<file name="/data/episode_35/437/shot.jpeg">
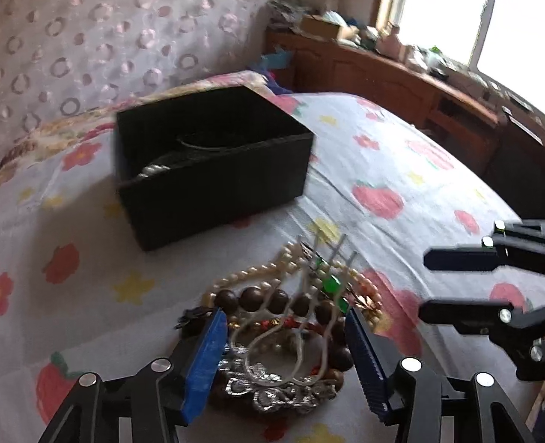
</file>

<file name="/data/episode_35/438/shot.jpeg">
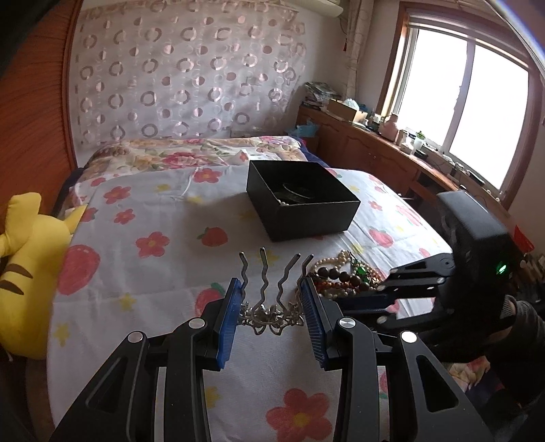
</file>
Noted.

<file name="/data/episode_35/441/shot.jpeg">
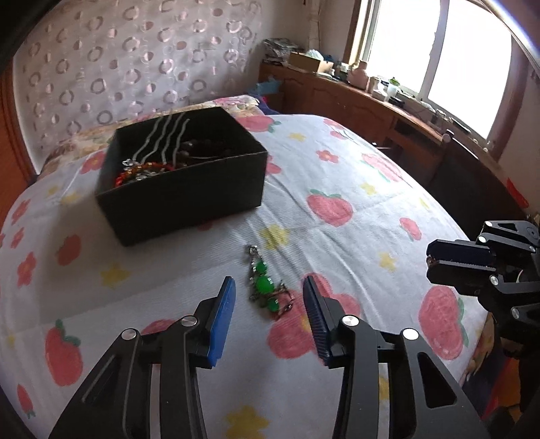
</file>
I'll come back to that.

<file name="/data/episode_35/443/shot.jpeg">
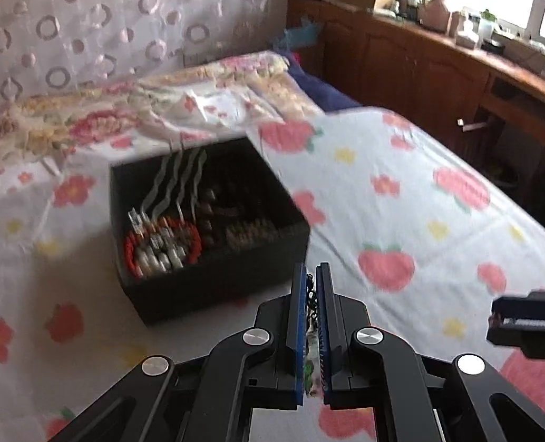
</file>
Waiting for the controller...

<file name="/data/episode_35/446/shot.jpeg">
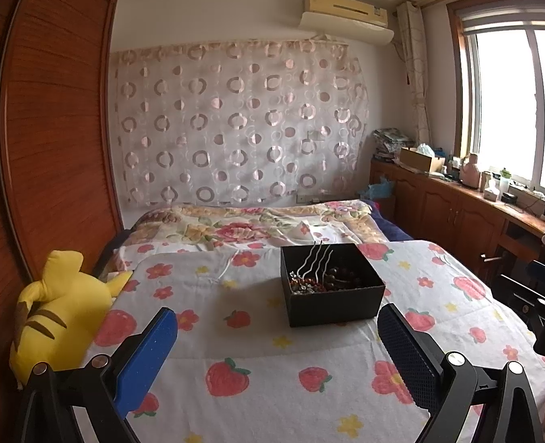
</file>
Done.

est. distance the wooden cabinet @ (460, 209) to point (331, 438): 158.7 centimetres
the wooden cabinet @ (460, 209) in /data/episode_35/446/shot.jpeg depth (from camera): 123.4 centimetres
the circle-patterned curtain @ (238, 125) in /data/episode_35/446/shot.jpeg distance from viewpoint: 197.8 centimetres
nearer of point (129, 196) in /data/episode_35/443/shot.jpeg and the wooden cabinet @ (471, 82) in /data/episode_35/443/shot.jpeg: Point (129, 196) in /data/episode_35/443/shot.jpeg
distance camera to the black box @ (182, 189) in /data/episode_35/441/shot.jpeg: 13.1 centimetres
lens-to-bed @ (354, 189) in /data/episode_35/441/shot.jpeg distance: 22.9 centimetres
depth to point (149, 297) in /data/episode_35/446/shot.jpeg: 35.5 centimetres
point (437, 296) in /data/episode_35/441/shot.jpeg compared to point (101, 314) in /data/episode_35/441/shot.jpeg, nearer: Point (101, 314) in /data/episode_35/441/shot.jpeg
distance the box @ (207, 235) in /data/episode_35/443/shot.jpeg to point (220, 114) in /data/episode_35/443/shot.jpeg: 82.0 centimetres
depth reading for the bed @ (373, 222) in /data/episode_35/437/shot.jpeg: 19.7 centimetres
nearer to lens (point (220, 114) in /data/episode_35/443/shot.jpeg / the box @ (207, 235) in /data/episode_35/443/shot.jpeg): The box @ (207, 235) in /data/episode_35/443/shot.jpeg
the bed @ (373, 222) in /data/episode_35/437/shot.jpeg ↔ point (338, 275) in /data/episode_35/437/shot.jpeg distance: 6.4 centimetres
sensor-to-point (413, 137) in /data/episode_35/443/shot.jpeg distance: 41.2 centimetres
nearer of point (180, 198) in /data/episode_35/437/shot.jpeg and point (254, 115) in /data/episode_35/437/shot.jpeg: Point (180, 198) in /data/episode_35/437/shot.jpeg
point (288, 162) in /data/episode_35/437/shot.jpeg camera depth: 17.0 centimetres
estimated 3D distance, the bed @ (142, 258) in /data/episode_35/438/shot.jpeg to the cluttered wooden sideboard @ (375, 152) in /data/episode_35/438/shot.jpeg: 165.5 centimetres
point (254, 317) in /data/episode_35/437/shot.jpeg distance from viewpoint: 12.5 centimetres
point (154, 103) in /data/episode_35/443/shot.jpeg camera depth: 102.3 centimetres
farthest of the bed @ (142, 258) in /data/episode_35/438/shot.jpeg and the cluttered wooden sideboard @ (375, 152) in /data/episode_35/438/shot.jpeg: The cluttered wooden sideboard
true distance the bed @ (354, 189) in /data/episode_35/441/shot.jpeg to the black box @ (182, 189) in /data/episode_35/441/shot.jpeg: 18.9 centimetres
